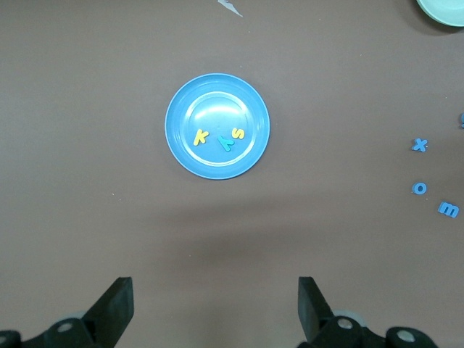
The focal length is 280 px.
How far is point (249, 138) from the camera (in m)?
0.549
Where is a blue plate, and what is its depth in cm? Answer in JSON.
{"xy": [216, 126], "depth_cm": 54.7}
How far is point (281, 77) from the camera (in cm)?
54.1
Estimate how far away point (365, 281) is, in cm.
59.6
